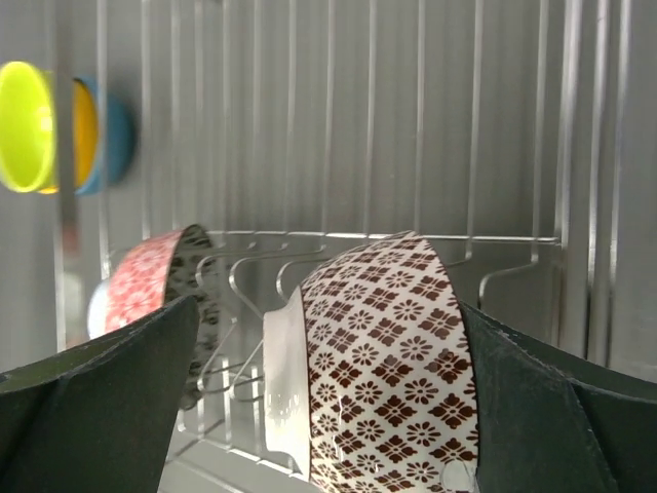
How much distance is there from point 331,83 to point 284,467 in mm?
296

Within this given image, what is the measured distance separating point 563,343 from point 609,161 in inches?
3.76

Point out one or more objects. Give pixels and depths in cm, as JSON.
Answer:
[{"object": "brown bowl", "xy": [390, 380], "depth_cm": 11.4}]

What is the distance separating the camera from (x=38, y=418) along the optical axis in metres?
0.07

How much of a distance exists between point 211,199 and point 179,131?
0.255 feet

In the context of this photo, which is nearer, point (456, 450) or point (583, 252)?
point (456, 450)

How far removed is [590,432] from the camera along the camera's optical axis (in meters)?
0.07

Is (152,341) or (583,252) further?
(583,252)

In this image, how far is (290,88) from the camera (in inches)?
11.78

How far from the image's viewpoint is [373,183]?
0.873 ft

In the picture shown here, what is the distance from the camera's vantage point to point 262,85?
31.3 cm

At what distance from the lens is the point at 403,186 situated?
10.03 inches

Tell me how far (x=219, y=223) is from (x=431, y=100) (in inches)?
7.85

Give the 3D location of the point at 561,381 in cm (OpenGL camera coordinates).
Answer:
(4.4, -2.5, -7.6)

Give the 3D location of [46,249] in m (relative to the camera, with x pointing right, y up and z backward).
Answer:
(-0.375, 0.001, -0.530)

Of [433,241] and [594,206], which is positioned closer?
[594,206]

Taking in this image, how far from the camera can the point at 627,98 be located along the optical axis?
192 millimetres

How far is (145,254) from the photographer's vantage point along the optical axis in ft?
0.76
